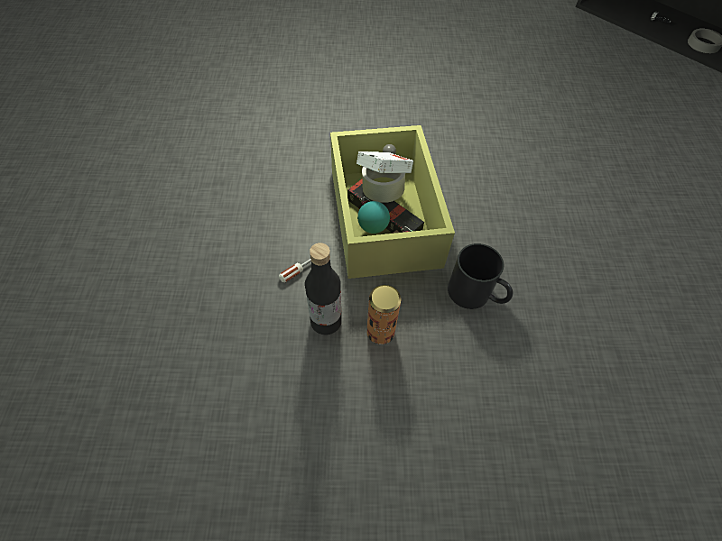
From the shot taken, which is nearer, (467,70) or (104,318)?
(104,318)

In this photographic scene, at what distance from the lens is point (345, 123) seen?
3.962ft

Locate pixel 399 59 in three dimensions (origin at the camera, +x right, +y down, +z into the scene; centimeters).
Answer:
(11.2, -61.3, 136.2)

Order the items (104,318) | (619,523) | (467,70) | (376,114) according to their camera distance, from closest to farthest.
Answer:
(619,523) < (104,318) < (376,114) < (467,70)

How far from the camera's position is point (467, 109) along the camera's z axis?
49.10 inches

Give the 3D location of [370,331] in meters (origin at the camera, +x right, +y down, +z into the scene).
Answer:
(0.017, 0.110, 0.845)

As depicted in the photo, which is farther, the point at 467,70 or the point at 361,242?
the point at 467,70

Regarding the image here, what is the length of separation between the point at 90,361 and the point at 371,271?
1.777ft

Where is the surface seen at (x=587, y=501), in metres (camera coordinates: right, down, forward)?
(0.357, 0.364, 0.735)

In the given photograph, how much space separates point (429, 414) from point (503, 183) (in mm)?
585

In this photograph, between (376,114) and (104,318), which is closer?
(104,318)

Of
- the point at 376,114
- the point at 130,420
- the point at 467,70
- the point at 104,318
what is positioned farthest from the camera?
the point at 467,70

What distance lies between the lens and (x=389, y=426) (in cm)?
79.2

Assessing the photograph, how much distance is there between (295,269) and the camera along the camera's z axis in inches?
36.83

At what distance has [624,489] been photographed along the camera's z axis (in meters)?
0.746

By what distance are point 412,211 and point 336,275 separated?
34.9cm

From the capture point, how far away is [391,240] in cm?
86.0

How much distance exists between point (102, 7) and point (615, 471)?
6.026 feet

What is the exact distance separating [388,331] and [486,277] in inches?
9.77

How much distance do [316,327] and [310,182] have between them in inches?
15.19

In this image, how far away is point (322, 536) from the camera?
70.2 centimetres

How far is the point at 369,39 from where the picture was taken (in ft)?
4.647

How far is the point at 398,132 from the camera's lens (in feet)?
3.345
